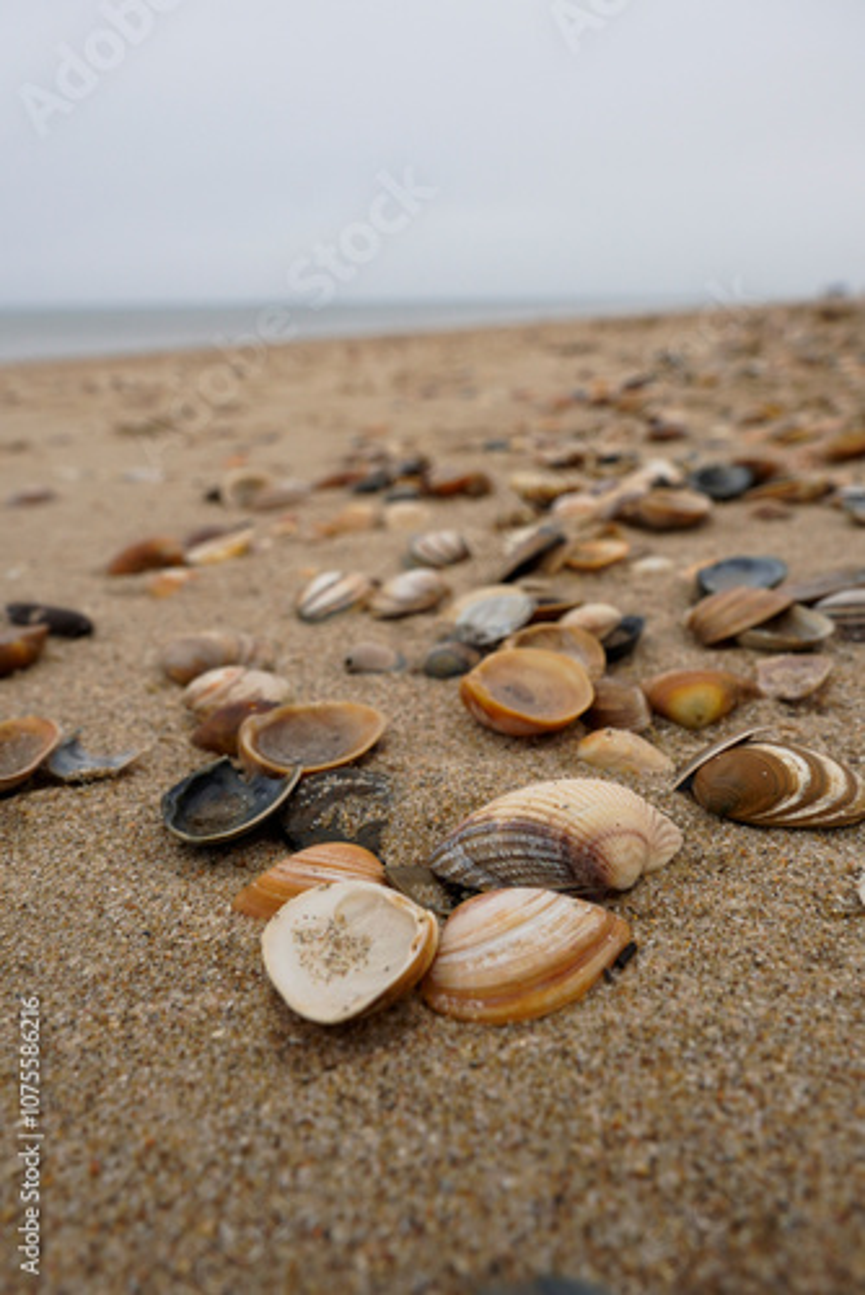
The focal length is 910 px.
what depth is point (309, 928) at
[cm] 13.7
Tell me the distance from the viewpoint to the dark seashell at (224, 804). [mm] 172
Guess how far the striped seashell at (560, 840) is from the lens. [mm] 147
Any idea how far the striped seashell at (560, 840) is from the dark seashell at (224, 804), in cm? 6.5
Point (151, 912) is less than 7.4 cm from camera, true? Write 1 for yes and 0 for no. 0
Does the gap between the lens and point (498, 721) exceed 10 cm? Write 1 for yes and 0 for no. 1
